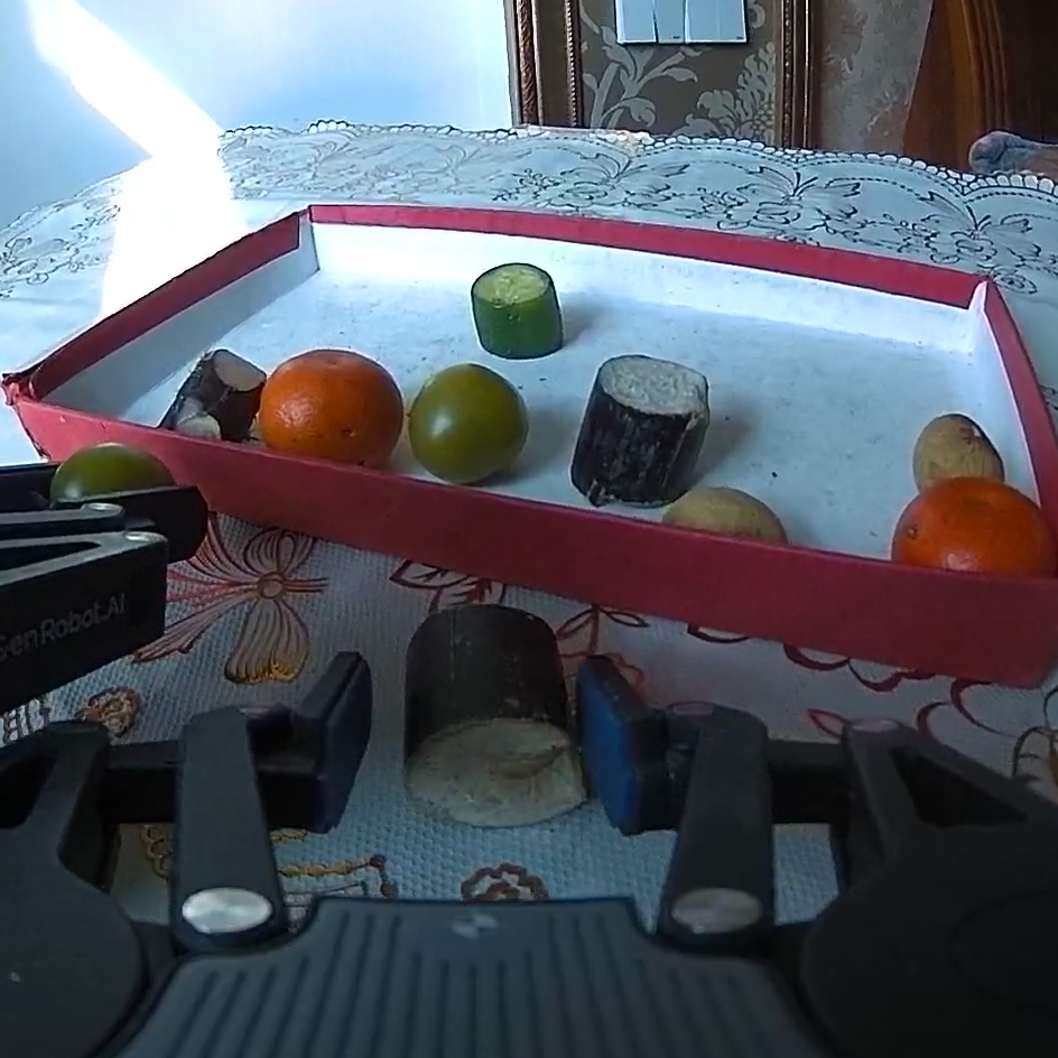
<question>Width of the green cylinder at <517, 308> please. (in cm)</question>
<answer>3.2 cm</answer>
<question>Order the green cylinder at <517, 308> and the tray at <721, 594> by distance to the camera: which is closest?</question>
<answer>the tray</answer>
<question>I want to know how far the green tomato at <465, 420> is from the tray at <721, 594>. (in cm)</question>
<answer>8.8 cm</answer>
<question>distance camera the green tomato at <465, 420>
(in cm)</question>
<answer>23.3 cm</answer>
